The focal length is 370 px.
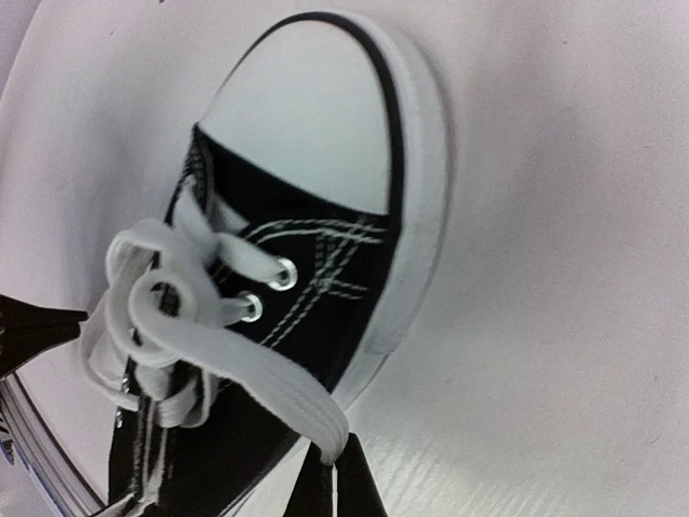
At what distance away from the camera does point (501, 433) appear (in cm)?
10.3

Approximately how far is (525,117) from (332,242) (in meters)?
0.073

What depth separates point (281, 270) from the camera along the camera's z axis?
95mm

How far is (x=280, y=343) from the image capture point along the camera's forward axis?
10.0 cm

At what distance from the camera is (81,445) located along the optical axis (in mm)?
213

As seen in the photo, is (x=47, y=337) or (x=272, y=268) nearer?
(x=272, y=268)

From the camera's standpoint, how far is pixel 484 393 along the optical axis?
0.346 feet

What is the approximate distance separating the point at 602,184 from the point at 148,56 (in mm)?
233

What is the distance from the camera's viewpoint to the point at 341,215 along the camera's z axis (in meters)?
0.093

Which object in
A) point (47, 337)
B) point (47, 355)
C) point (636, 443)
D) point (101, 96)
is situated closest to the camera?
point (636, 443)

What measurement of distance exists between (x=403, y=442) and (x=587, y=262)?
0.275 ft

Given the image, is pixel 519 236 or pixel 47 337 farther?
pixel 47 337

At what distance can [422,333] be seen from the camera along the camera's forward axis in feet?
0.376

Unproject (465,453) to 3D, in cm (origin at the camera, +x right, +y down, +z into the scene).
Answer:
(4.3, 6.5, 10.7)

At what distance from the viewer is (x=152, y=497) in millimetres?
107

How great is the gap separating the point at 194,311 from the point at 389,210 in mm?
58

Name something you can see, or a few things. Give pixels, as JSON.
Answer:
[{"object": "flat lace strand", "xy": [269, 382]}, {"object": "white toe cap", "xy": [307, 119]}]

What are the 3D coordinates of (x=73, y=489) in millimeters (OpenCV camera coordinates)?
(-218, 191, 212)
